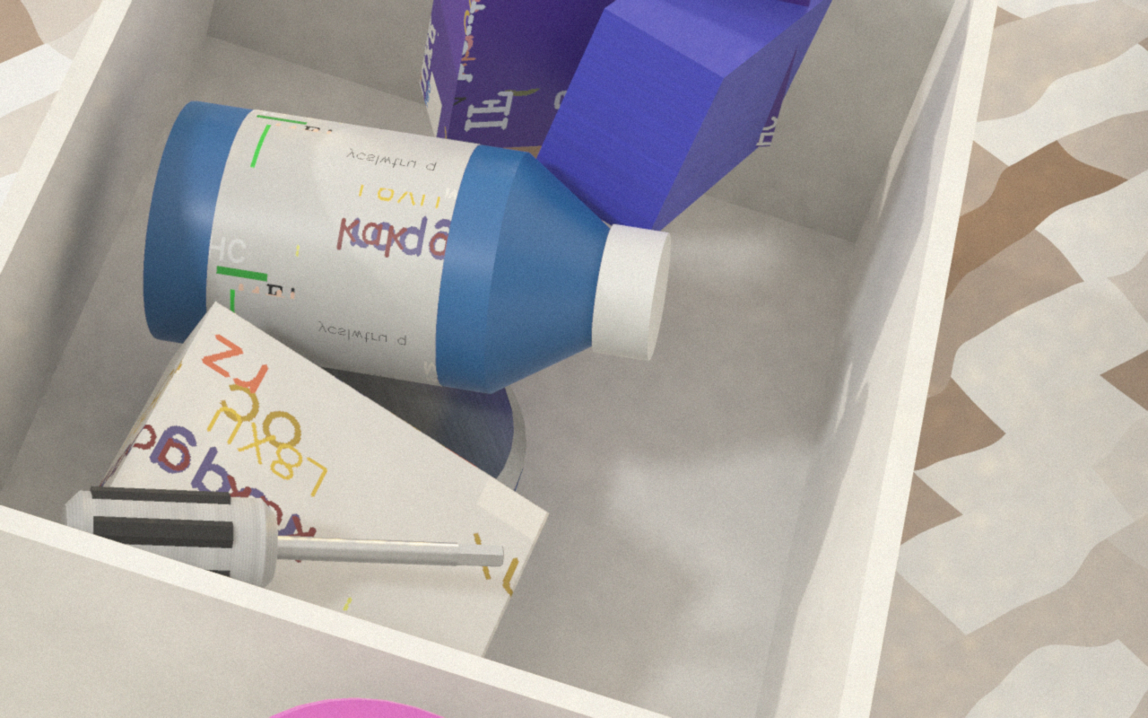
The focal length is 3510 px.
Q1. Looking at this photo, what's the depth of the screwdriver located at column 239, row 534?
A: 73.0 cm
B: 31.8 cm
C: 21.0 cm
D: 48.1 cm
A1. A: 73.0 cm

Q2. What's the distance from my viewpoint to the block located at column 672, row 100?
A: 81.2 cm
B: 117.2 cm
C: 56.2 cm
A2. A: 81.2 cm

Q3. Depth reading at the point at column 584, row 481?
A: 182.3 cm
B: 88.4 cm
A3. B: 88.4 cm

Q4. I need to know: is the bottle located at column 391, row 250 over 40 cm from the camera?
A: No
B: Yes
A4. B: Yes

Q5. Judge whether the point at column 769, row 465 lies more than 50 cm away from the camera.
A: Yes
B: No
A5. A: Yes

